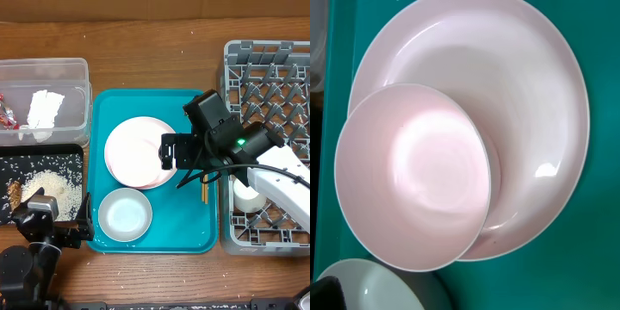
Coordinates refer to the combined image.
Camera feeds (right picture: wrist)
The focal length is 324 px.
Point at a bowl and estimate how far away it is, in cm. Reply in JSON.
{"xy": [414, 173], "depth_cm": 26.1}
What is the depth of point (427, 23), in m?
0.23
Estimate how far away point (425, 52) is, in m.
0.24
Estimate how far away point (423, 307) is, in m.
0.21
